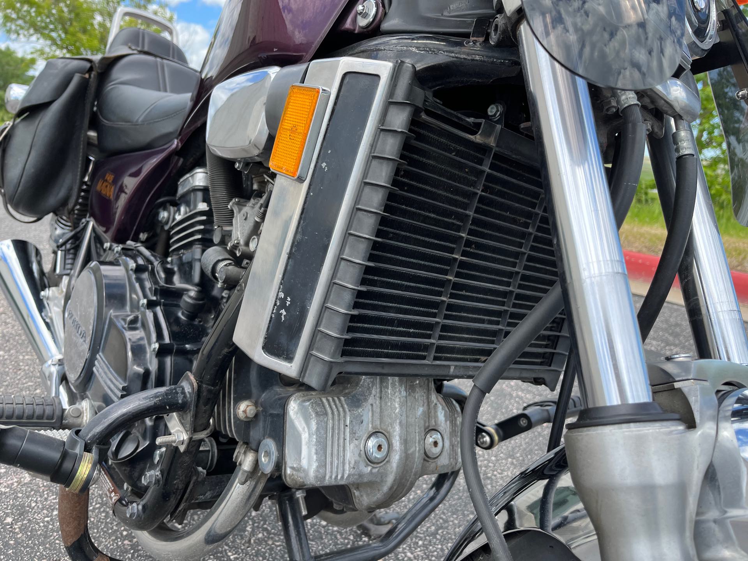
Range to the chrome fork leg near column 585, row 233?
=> 81 cm.
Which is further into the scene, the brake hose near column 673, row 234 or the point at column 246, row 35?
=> The point at column 246, row 35.
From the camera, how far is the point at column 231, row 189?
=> 128 cm.
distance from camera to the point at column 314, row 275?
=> 97 cm.
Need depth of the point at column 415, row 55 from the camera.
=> 96 cm.
